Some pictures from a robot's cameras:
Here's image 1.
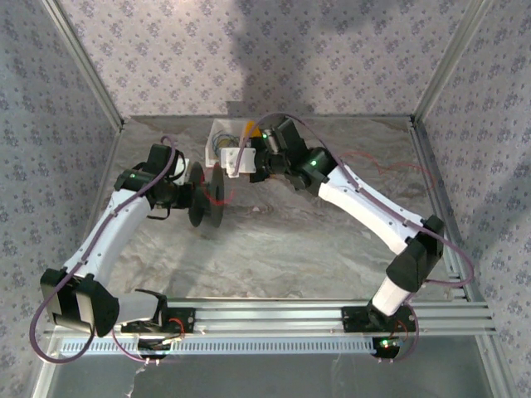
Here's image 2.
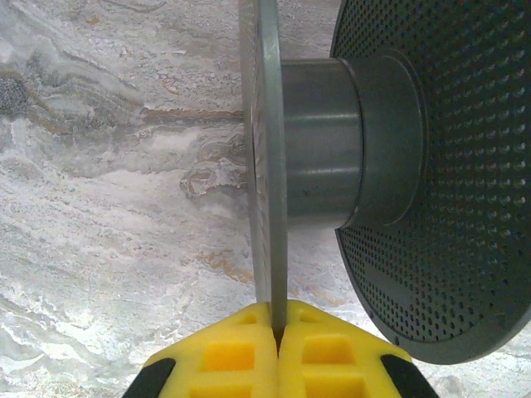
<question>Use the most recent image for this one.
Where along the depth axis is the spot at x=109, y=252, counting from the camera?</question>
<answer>0.247 m</answer>
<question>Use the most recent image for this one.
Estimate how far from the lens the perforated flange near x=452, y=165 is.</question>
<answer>0.105 m</answer>
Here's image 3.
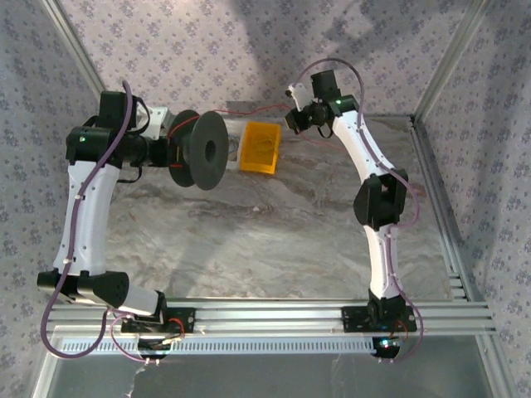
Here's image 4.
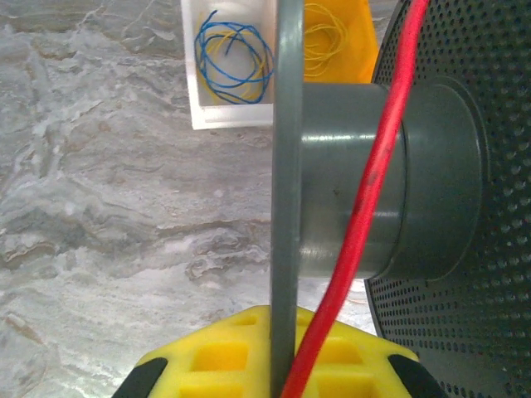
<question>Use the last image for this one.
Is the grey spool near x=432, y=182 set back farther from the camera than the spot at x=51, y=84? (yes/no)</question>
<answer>no</answer>
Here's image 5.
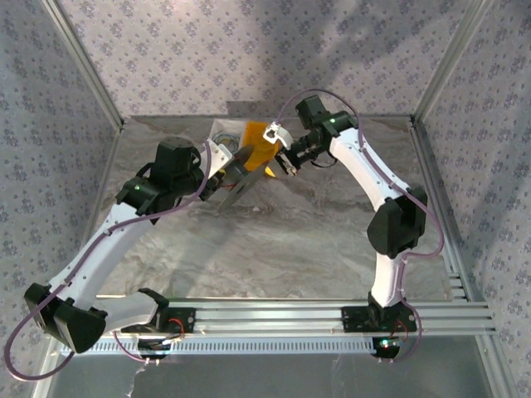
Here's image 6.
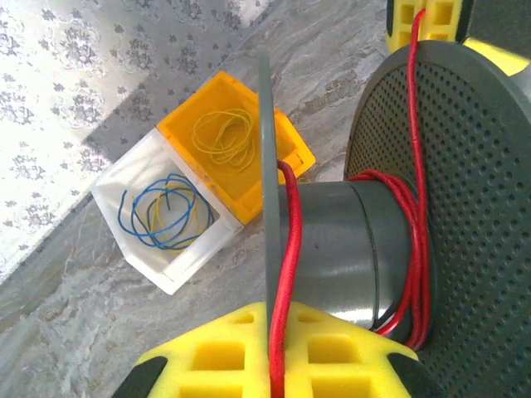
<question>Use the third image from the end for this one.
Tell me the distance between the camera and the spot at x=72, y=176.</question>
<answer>0.394 m</answer>
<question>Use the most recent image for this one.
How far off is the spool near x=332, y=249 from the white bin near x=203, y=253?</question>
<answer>0.286 m</answer>
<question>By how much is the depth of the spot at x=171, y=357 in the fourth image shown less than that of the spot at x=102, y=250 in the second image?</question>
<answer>0.183 m</answer>
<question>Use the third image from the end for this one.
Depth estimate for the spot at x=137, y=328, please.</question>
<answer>0.378 m</answer>
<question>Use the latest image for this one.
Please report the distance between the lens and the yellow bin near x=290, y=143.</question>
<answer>0.405 m</answer>
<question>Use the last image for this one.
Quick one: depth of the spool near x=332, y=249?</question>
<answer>0.124 m</answer>
